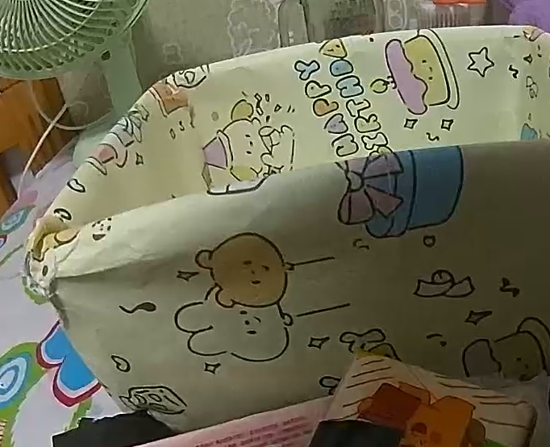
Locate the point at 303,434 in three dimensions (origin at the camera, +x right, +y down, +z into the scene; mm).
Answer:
(7, 58, 129)

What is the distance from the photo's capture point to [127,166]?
0.187 meters

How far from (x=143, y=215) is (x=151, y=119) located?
0.387 ft

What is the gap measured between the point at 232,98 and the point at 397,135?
0.086 metres

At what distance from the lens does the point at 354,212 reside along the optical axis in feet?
0.358

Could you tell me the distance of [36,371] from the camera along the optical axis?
0.240 m

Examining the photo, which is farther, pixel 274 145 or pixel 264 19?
pixel 264 19

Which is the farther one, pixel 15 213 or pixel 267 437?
pixel 15 213

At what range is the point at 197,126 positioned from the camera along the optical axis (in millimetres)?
256

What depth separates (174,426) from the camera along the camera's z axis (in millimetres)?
152

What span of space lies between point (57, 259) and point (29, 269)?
10 mm

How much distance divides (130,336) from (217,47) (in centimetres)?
53.5

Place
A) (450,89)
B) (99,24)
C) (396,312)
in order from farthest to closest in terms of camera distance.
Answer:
(99,24) > (450,89) > (396,312)

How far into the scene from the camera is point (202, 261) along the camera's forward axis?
0.115 metres

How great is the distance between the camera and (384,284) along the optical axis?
0.403 feet

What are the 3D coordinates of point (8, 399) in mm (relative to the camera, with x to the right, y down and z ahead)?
(-149, 81, 228)

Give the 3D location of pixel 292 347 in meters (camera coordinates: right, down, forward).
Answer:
(0.004, 0.034, 0.134)

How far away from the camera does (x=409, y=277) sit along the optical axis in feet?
0.397

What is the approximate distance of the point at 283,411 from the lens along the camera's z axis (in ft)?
0.438

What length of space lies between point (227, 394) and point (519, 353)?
0.091 meters

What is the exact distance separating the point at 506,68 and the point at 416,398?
0.191 m

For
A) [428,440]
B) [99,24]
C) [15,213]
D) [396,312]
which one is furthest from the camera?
[15,213]

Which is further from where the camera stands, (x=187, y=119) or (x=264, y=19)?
(x=264, y=19)
